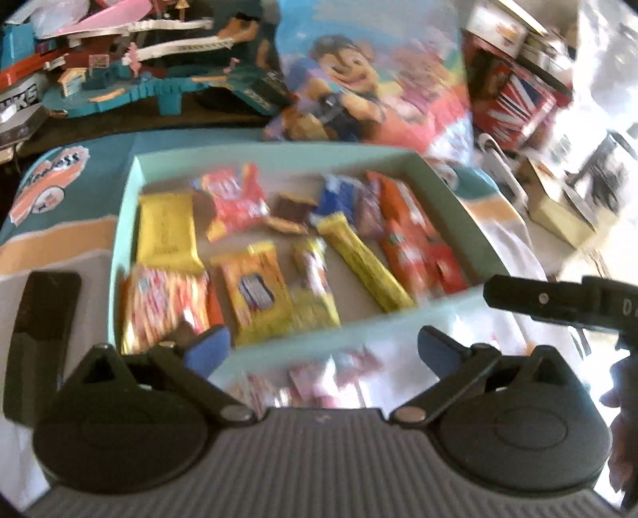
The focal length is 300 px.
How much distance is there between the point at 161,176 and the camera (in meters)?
0.304

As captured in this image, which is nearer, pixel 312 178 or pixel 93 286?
pixel 93 286

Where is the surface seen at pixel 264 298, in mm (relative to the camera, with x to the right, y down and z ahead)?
(-48, 35, 246)

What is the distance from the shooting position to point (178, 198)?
11.58 inches

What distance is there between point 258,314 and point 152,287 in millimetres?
88

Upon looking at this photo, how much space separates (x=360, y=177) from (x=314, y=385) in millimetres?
292

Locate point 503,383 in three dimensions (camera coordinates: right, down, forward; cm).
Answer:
(6.0, 4.2, 7.8)

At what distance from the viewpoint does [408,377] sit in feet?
0.826

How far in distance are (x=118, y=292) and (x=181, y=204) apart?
13.0 cm

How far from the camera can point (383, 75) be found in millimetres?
429

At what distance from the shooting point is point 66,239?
0.245m

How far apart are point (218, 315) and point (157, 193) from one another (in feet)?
0.588

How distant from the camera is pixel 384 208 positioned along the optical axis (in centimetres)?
37.2

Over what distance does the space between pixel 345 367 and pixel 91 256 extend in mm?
277

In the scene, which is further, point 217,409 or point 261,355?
point 261,355

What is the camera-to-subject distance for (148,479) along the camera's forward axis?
1.37 inches

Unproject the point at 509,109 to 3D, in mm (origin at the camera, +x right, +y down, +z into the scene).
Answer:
(498, -388, 601)

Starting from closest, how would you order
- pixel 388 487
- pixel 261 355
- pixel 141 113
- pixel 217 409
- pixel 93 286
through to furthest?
pixel 388 487, pixel 217 409, pixel 261 355, pixel 93 286, pixel 141 113

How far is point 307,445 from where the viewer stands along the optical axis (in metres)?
0.051

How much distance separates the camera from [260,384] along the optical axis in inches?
8.44

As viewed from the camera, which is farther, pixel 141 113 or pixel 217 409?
pixel 141 113

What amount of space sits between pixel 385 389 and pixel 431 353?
0.144 meters

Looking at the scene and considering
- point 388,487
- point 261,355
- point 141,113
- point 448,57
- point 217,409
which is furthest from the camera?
point 448,57
